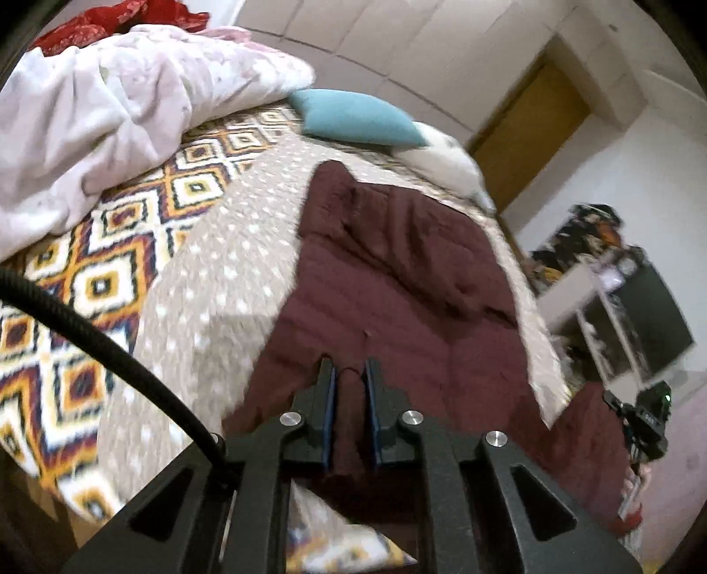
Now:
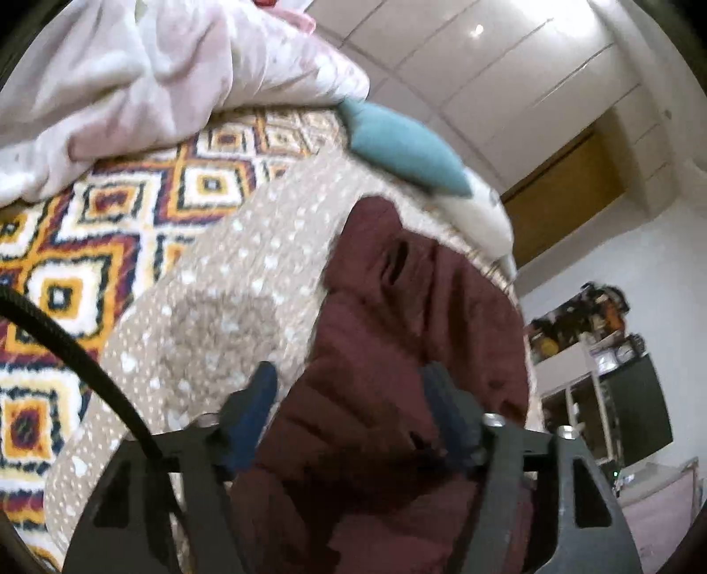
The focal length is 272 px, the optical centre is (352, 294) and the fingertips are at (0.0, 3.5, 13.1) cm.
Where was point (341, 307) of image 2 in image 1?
[313, 245]
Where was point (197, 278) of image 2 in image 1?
[201, 248]
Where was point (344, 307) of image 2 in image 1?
[315, 245]
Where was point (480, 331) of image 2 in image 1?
[437, 245]
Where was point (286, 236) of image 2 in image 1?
[263, 209]
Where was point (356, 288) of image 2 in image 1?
[322, 231]
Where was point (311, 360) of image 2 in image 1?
[295, 285]
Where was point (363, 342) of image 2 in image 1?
[334, 266]
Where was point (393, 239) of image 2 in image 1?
[346, 190]
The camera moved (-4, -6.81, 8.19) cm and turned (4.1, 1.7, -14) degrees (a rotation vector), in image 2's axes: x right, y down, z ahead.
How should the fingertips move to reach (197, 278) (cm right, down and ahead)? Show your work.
Same point in image 1: (201, 248)
Lens distortion: too large to triangulate
Estimated depth: about 22.4 cm
Right of the camera: about -14.4 cm
Down from the camera: about -1.5 cm
Offset = (right, down, depth) - fingertips = (-14.4, -1.5, 22.4) - (0.0, 3.5, 13.1) = (-14.4, -5.0, 9.3) cm
Is that point where the fingertips would close? no
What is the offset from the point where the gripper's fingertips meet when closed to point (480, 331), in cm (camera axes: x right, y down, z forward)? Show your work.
Same point in image 1: (437, 245)
Lens distortion: too large to triangulate
Estimated depth: about 33.5 cm
Right of the camera: about 17.3 cm
Down from the camera: about 5.0 cm
Offset = (right, down, depth) - fingertips = (17.3, 5.0, 33.5) - (0.0, 3.5, 13.1) = (17.3, 1.5, 20.4) cm
Is that point where the fingertips would close? no
